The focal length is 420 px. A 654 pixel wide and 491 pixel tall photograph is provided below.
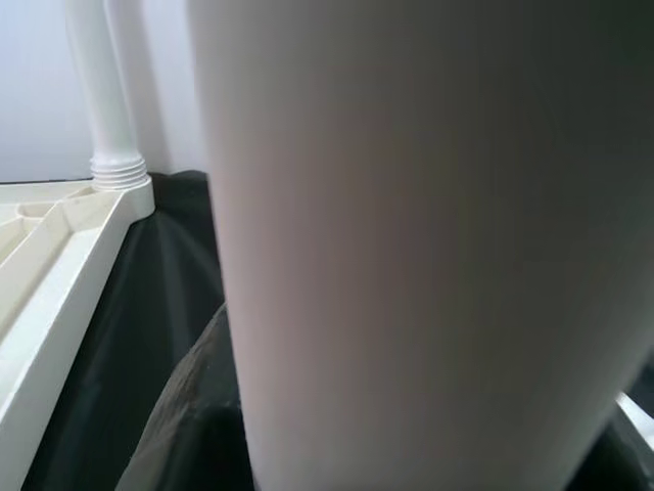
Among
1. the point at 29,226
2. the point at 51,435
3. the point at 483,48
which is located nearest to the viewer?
the point at 483,48

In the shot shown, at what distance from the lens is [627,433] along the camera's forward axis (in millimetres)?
63

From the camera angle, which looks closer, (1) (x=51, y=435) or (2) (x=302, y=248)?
(2) (x=302, y=248)

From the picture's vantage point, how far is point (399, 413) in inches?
2.39

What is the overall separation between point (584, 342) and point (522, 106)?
1.28 inches

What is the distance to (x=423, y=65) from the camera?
0.044 metres

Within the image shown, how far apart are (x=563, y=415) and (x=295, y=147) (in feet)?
0.176

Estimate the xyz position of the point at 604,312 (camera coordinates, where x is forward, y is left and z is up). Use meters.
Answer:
(0.053, -0.036, -0.009)

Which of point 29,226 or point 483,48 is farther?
point 29,226

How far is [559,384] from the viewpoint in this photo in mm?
58

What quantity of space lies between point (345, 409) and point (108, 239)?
0.345m

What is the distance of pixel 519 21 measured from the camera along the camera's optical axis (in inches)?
1.64

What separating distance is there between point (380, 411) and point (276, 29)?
5.3cm

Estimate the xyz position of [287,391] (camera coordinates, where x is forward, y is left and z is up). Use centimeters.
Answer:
(6.3, 0.6, -2.2)

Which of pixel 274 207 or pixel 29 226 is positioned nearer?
pixel 274 207

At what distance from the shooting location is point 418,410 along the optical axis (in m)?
0.060

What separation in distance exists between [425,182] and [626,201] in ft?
0.075

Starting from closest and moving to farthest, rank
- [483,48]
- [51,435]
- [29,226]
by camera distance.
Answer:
[483,48], [51,435], [29,226]

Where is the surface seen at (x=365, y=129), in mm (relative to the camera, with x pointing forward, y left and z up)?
(47, -4, 13)

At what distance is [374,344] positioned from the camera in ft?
0.187

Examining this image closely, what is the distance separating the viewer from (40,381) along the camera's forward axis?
220 millimetres

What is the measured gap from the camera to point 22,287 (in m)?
0.311

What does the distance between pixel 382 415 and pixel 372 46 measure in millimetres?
49
